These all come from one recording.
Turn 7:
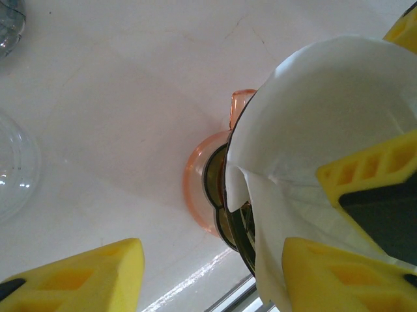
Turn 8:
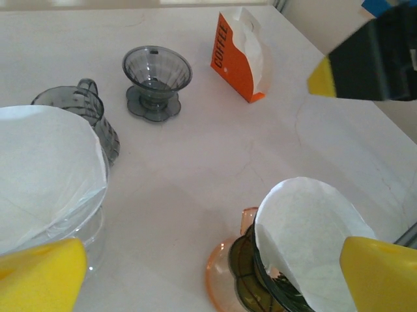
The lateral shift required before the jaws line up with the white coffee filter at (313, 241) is 9.4cm to the right.
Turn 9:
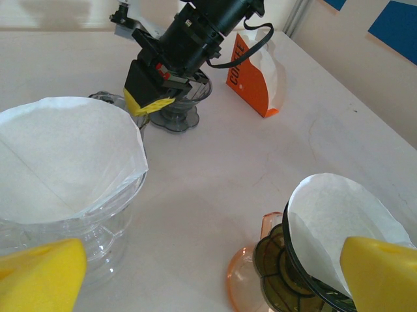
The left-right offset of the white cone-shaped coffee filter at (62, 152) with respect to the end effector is 11.9cm to the left.
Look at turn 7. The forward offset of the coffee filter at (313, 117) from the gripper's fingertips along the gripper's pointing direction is 5.2cm.
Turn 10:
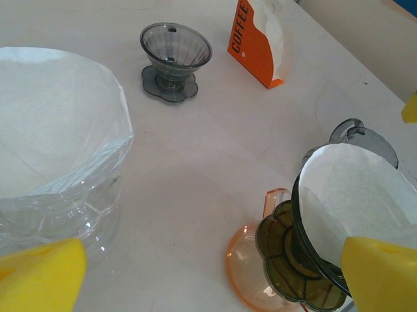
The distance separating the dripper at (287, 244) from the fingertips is 15.5cm.
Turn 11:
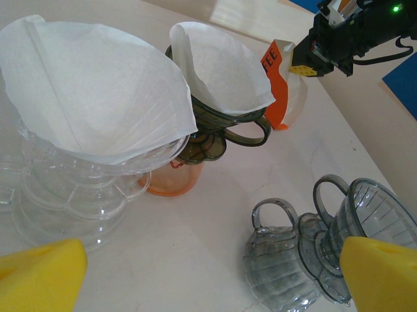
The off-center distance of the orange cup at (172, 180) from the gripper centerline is 5.1cm to the left.
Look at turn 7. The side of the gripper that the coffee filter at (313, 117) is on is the right.
